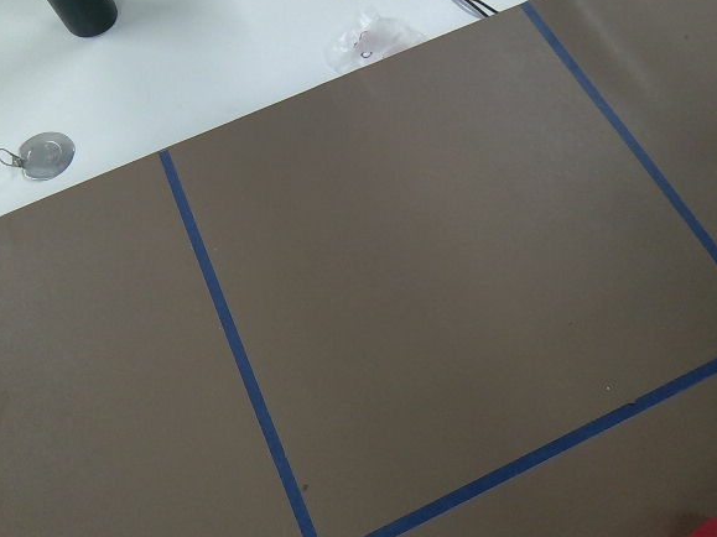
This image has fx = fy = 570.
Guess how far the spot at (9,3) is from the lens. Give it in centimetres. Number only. 77.5
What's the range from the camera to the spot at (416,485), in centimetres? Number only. 43.5
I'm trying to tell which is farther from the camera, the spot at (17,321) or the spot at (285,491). spot at (17,321)
